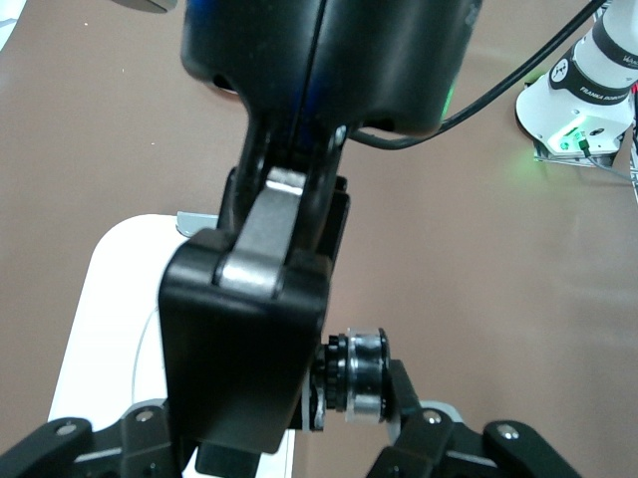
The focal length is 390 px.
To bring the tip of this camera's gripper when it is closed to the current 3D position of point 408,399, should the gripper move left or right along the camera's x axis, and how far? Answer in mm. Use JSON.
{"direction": "right", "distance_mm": 38}

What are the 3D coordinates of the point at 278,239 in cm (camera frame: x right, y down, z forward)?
(-0.9, -0.1, 8.2)

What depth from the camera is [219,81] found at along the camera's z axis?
92 millimetres

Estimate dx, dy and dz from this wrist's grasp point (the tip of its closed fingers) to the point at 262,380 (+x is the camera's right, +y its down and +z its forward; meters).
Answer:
(-0.003, -0.032, -0.079)

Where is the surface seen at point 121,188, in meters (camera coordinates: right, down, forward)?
(-0.322, -0.088, 0.616)

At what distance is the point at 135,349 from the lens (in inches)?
15.66

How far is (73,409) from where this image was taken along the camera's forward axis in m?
0.37

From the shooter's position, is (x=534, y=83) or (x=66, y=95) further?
(x=534, y=83)

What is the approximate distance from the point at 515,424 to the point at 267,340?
78mm

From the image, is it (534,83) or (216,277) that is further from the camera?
(534,83)

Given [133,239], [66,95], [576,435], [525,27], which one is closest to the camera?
[133,239]

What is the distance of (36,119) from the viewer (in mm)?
641

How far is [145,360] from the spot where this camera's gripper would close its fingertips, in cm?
29.4

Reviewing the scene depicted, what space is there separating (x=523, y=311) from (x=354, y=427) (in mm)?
333

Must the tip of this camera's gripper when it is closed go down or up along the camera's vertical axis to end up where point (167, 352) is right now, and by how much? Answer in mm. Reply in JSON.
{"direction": "up", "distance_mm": 38}

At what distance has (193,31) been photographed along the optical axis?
0.09 meters

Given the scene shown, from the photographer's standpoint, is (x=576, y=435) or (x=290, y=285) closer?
(x=290, y=285)

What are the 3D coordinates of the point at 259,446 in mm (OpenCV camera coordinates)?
(-18, 58, 110)

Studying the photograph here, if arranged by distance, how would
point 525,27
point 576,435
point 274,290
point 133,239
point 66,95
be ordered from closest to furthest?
point 274,290
point 133,239
point 576,435
point 66,95
point 525,27

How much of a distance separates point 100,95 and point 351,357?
2.402 feet

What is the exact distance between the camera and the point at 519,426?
106 millimetres

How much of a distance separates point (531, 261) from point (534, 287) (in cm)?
4.6

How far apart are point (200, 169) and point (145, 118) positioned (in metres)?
0.14

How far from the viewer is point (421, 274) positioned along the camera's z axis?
62.8 centimetres

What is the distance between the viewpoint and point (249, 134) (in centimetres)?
10.2

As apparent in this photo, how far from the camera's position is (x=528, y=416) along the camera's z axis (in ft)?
1.88

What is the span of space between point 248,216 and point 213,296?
2.2 cm
